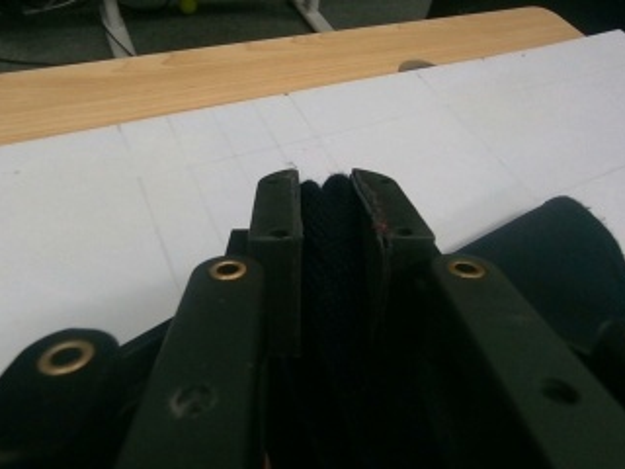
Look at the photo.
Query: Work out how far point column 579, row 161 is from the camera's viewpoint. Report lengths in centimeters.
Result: 33.2 centimeters
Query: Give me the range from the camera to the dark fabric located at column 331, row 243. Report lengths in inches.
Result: 4.0 inches
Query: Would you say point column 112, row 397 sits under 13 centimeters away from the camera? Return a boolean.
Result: true
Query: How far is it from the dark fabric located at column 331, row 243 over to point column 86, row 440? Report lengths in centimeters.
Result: 6.5 centimeters
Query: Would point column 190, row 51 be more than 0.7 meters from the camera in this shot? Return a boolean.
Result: false
